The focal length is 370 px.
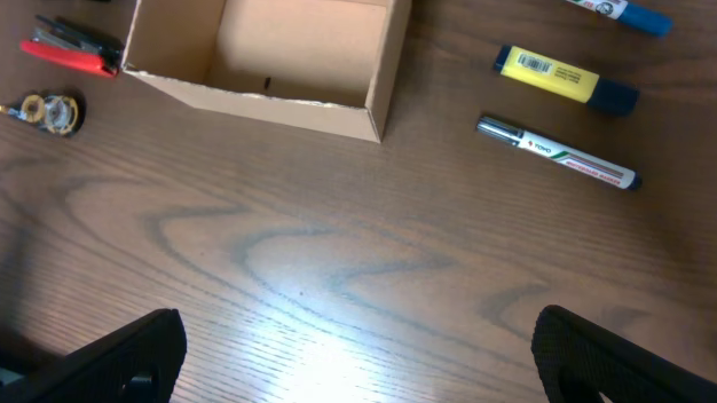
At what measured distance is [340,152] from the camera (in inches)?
13.62

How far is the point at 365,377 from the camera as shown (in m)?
0.330

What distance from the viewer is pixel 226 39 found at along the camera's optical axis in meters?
0.369

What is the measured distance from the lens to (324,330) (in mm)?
337

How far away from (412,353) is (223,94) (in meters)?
0.263

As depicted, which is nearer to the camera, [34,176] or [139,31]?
[139,31]

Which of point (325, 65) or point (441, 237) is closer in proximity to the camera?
point (441, 237)

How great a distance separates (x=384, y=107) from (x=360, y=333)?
0.200 m

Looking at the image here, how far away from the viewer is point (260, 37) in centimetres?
36.4

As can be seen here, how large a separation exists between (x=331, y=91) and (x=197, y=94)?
11.9 centimetres

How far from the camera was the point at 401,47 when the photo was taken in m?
0.339

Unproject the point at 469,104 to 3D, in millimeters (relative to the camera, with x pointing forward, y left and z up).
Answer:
(334, -100, 87)

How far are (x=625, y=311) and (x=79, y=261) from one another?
51.1 centimetres

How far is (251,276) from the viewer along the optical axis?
34.9 centimetres

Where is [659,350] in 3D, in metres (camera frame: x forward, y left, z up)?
(0.302, -0.245, -0.122)

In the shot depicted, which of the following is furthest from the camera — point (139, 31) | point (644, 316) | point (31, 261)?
point (31, 261)

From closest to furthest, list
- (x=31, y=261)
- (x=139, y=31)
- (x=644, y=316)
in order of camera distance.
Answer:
(x=139, y=31), (x=644, y=316), (x=31, y=261)

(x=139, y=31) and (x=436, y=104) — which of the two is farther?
(x=436, y=104)

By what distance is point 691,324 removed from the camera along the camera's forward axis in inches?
11.82

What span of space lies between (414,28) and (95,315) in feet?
1.378

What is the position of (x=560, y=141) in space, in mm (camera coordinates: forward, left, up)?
(322, -176, 52)

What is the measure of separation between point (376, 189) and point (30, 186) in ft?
1.202

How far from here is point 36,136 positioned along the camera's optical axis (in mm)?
389
